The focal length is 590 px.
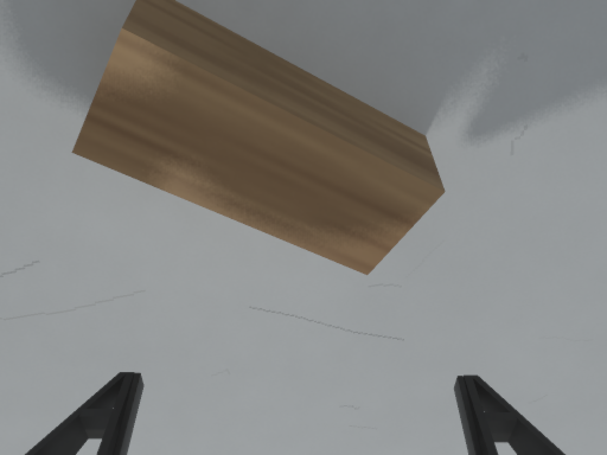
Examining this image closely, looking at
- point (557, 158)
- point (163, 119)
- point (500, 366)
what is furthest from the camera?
point (500, 366)

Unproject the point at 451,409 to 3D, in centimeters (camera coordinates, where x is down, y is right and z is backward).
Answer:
(7.1, 5.7, -22.7)

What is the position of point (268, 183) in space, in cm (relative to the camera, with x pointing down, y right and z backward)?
(-0.9, -0.7, -12.5)

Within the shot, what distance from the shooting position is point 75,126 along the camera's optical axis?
5.53 inches

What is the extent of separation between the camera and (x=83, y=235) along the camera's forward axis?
0.535 feet

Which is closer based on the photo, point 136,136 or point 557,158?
point 136,136

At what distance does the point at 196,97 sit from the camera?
0.111 metres

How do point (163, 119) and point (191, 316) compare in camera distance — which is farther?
point (191, 316)

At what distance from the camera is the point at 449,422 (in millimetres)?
233

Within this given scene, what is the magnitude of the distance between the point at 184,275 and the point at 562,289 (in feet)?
0.385

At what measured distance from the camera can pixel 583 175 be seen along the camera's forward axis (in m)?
0.155

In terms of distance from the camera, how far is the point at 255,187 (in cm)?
12.6

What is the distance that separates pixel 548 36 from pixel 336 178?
0.057 metres

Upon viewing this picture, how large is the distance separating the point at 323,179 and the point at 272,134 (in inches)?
0.61

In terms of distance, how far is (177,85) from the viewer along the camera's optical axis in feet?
0.359

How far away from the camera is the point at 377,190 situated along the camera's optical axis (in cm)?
12.7

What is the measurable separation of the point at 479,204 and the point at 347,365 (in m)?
0.079

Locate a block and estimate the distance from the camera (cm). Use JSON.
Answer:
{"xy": [256, 138], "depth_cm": 11.7}
